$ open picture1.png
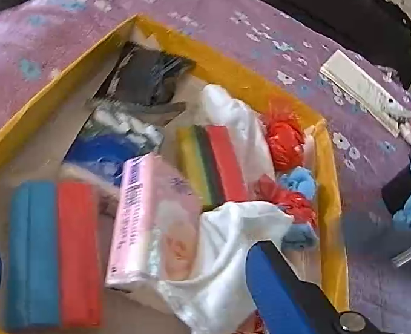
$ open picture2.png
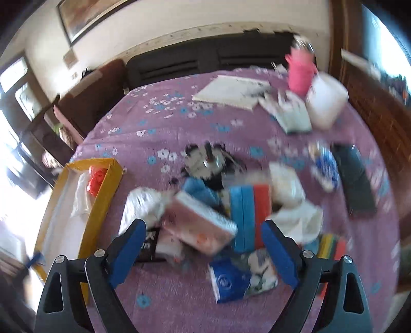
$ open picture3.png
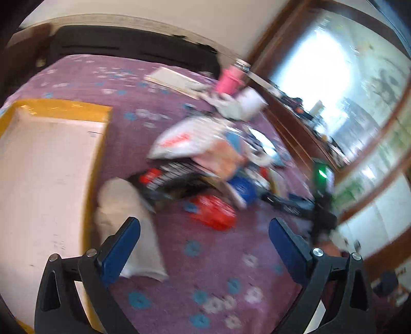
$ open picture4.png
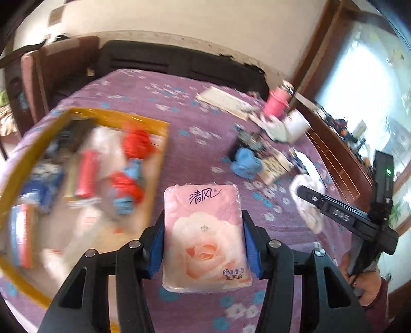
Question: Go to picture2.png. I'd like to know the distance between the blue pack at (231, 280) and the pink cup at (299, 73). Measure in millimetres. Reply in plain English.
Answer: My estimate is 499 millimetres.

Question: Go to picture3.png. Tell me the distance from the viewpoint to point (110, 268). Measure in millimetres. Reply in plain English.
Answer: Maybe 61 millimetres.

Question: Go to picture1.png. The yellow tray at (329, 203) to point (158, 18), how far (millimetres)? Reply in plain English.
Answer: Roughly 326 millimetres.

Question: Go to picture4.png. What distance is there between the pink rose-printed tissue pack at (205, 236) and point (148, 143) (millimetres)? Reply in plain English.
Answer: The distance is about 199 millimetres.

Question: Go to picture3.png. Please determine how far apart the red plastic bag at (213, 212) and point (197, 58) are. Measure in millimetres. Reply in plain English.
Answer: Roughly 1638 millimetres.

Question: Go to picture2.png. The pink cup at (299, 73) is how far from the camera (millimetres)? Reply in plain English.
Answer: Depth: 307 millimetres.

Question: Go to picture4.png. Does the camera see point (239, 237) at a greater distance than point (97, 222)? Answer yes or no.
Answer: No.

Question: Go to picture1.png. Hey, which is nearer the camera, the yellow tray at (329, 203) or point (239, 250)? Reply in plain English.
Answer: Point (239, 250) is nearer the lens.

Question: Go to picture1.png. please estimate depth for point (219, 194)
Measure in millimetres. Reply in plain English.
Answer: The camera is 257 millimetres from point (219, 194).

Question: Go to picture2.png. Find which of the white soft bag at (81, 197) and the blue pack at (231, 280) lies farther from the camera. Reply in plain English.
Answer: Farther: the white soft bag

